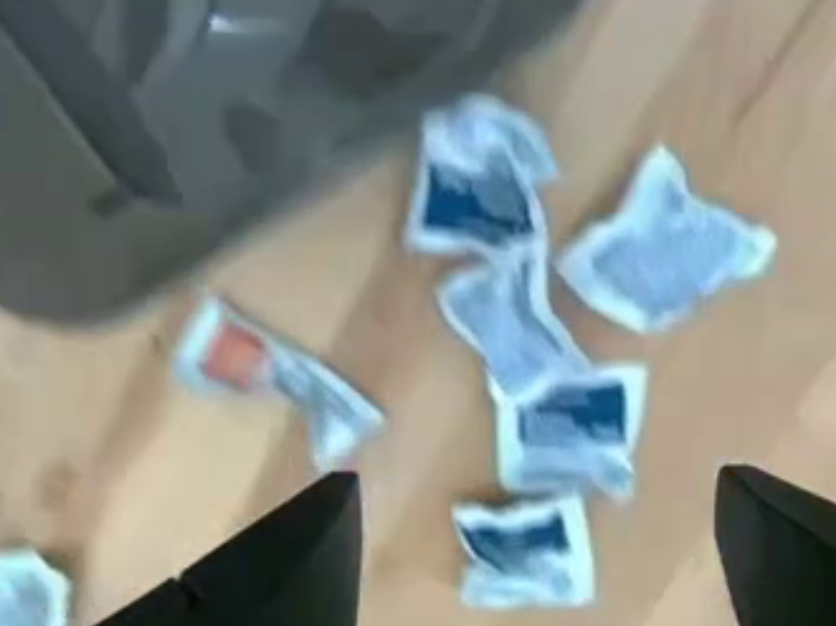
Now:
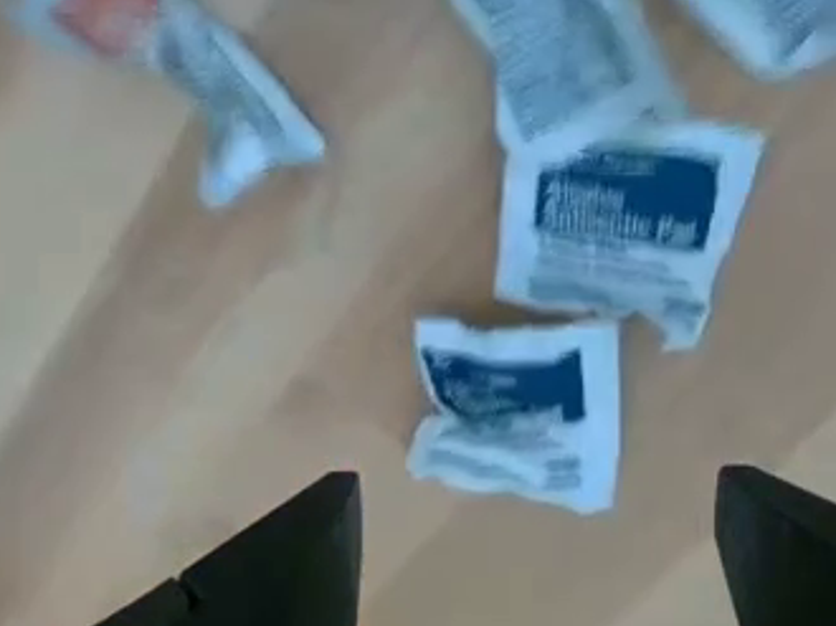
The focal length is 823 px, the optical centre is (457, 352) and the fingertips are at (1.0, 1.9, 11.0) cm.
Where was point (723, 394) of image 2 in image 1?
[651, 521]
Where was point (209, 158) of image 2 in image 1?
[309, 436]
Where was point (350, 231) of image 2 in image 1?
[404, 462]
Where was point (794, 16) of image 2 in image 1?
[652, 303]
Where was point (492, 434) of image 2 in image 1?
[513, 570]
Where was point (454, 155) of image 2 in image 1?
[463, 409]
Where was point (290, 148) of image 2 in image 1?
[361, 421]
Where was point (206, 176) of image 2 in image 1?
[315, 451]
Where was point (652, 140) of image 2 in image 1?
[583, 380]
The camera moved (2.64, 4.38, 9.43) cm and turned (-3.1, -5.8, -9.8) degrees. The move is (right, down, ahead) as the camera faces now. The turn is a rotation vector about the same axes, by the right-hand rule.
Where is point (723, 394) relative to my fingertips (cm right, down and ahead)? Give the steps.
In image 1: (651, 521)
Lens distortion: small
Corrected for the turn = (651, 521) rotated by (3.1, 5.8, 9.8) degrees = (710, 517)
Disparity in y = 517 - 394 = 123 px
Pixels from centre = 517 - 352 = 165 px
Depth = (focal length * move down - pixels from centre * move ahead) / disparity = (823 * 4.38 - 165 * 9.43) / 123 = (3604.74 - 1555.95) / 123 = 2048.79 / 123 = 16.7 cm
Right of the camera = (x - centre x) * depth / focal length = (723 - 457) * 16.7 / 823 = 5.4 cm
Down from the camera = (y - centre y) * depth / focal length = (394 - 352) * 16.7 / 823 = 0.9 cm
From the fingertips = (right, down, depth) - fingertips = (5.4, 0.9, 16.7) - (1.0, 1.9, 11.0) = (4.4, -1.0, 5.7) cm
If I closed now, would that point be between the fingertips? no
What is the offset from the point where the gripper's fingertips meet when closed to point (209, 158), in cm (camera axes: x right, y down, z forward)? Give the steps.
In image 1: (309, 436)
Lens distortion: small
Corrected for the turn = (309, 436) rotated by (3.1, 5.8, 9.8) degrees = (386, 372)
Disparity in y = 372 - 158 = 214 px
Pixels from centre = 372 - 352 = 20 px
Depth = (focal length * move down - pixels from centre * move ahead) / disparity = (823 * 4.38 - 20 * 9.43) / 214 = (3604.74 - 188.6) / 214 = 3416.14 / 214 = 16.0 cm
Right of the camera = (x - centre x) * depth / focal length = (209 - 457) * 16.0 / 823 = -4.8 cm
Down from the camera = (y - centre y) * depth / focal length = (158 - 352) * 16.0 / 823 = -3.8 cm
From the fingertips = (right, down, depth) - fingertips = (-4.8, -3.8, 16.0) - (1.0, 1.9, 11.0) = (-5.8, -5.7, 5.0) cm
If I closed now, would that point be between the fingertips? no
